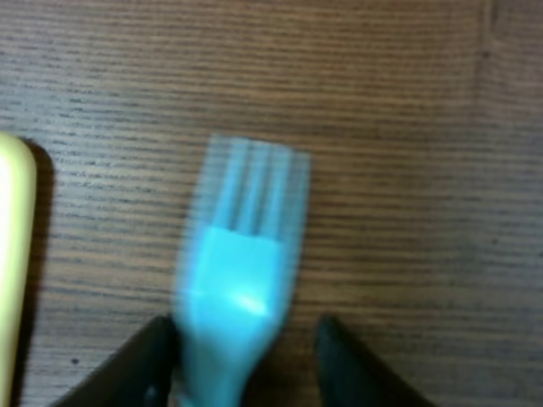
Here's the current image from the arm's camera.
How far does the spot at pixel x=253, y=231 lie from the point of view of this shot, in cm?
10.0 cm

I'd like the distance from the camera to the spot at pixel x=181, y=371. Report lengths in cm.
9.5 cm

Judge whether the spot at pixel x=75, y=25 lies more than 20 cm away from the camera. Answer yes or no.
no

How far from the spot at pixel x=536, y=328 is the spot at pixel x=102, y=276, in cm?
12.0 cm

